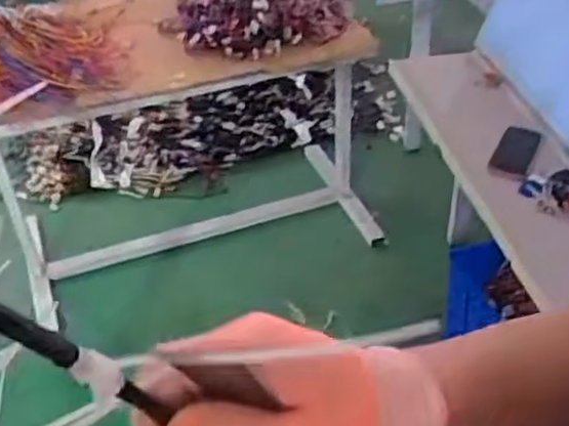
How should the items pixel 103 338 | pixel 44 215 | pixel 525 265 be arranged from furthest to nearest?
pixel 44 215 → pixel 103 338 → pixel 525 265

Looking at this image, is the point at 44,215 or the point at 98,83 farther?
the point at 44,215

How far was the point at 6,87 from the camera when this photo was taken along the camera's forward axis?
148.9cm

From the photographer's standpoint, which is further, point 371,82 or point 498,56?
point 371,82

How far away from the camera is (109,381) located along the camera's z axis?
243 millimetres

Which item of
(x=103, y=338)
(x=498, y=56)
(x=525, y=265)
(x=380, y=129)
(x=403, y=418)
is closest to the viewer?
(x=403, y=418)

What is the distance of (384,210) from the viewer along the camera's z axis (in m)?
2.105

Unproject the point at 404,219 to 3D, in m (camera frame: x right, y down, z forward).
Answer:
(0.331, 0.018, 2.083)

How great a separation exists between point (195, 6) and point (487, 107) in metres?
0.678

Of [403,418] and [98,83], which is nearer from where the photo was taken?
[403,418]

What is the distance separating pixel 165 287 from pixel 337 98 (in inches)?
32.49

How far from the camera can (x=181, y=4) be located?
1.725 m

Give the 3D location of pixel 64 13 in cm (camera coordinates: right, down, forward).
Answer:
(-49.6, -44.8, 170.4)

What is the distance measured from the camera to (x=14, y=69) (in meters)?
1.498

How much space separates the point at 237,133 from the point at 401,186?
52.1cm

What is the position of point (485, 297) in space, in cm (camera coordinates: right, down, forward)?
(41.1, 17.3, 154.1)

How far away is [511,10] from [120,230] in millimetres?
1242

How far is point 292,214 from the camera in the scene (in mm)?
2089

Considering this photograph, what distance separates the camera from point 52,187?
2.234 meters

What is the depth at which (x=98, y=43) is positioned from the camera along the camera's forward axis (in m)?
1.667

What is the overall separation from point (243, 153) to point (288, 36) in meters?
0.659

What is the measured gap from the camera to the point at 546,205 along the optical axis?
122.7 centimetres

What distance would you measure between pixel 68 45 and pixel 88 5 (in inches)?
6.82
